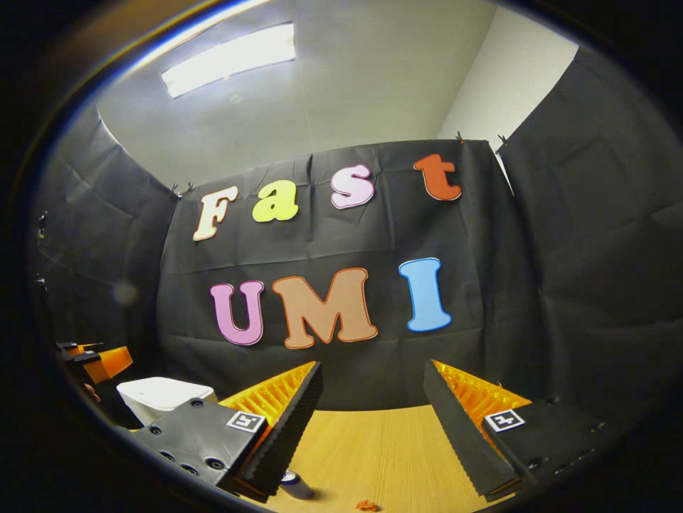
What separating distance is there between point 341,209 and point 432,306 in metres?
0.592

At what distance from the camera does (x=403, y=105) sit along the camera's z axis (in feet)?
6.221

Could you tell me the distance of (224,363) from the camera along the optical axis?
81.8 cm

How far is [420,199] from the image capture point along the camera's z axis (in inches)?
38.06

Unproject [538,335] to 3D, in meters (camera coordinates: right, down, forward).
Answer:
(0.790, 0.342, 0.650)

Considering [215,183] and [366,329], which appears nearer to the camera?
[366,329]

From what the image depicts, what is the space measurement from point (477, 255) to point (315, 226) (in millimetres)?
683

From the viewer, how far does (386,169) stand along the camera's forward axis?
1059mm

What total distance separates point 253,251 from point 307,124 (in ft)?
5.815

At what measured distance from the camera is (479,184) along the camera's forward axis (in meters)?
0.917

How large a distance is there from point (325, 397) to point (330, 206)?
0.910 meters

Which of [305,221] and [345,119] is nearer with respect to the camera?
[305,221]

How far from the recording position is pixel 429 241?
90.6 cm

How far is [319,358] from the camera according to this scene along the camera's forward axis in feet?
2.679

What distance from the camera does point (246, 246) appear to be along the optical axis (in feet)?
3.220

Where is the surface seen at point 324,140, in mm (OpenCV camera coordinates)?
(-212, -1430, 2261)
